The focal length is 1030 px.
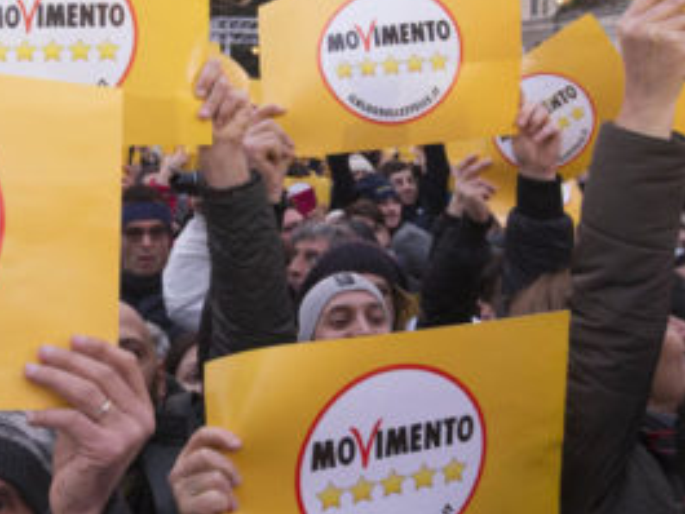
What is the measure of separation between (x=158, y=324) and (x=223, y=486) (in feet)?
11.2

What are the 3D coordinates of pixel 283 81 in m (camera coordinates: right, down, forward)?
(-0.21, -0.61, 3.52)

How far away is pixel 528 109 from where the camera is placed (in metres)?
3.33

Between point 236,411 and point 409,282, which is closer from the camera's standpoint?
point 236,411

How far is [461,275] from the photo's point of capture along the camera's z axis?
14.0ft

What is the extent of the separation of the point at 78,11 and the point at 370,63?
105 cm

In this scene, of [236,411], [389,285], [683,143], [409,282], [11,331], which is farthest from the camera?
[409,282]

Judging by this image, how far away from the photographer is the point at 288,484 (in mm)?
2034

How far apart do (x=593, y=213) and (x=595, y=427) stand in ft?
1.59

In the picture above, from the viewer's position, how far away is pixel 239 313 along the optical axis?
2.87 m

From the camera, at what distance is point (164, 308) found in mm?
5310

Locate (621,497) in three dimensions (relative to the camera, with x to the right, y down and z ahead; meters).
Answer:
(0.63, 0.54, 2.52)

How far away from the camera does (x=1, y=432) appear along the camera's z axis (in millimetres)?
2237

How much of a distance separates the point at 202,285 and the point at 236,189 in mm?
2360

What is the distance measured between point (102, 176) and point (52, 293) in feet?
0.69

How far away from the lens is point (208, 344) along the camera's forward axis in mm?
3675

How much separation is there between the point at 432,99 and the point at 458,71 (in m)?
0.13

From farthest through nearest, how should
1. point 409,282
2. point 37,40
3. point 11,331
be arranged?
1. point 409,282
2. point 37,40
3. point 11,331

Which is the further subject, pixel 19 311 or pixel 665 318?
pixel 665 318

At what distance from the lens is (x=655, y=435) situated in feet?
10.1

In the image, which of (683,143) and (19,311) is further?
(683,143)

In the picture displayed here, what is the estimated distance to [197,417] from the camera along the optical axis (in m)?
3.49

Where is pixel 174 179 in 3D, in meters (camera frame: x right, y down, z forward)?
(-1.15, -0.53, 6.90)
